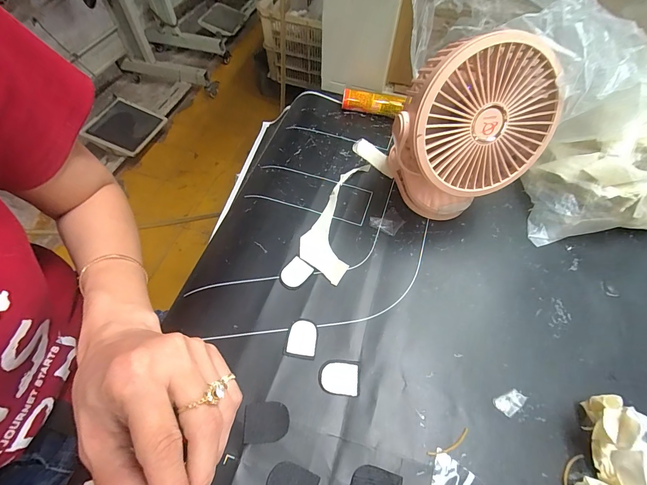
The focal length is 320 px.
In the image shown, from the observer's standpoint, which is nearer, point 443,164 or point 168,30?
point 443,164

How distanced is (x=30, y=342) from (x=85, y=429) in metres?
0.113

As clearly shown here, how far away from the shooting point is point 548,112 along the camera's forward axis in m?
0.264

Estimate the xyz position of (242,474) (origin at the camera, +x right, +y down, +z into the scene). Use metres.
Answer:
(-0.058, 0.167, 0.226)

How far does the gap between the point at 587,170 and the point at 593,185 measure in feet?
0.054

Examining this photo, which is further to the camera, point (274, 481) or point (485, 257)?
point (485, 257)

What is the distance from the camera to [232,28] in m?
1.650

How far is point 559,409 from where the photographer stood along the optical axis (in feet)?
0.838

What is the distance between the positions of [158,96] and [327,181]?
150.9 cm

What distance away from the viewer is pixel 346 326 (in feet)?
0.950

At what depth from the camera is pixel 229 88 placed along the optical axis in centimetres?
154.9

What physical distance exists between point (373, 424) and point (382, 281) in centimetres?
12.7

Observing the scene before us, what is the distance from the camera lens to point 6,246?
20.6 centimetres

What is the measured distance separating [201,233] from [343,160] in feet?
3.026

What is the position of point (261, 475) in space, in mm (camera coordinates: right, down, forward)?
(-45, 168, 226)

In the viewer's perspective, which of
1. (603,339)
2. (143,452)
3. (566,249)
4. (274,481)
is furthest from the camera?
(566,249)

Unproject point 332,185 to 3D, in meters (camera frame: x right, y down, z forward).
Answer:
(0.011, -0.067, 0.379)

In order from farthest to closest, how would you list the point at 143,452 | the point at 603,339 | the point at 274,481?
the point at 603,339
the point at 274,481
the point at 143,452

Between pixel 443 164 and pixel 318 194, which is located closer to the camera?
pixel 443 164

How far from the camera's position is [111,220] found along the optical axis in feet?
0.984

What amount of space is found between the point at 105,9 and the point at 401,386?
1811 mm

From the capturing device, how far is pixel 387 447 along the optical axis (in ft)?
0.778

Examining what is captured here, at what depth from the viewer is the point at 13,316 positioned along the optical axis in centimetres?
20.8
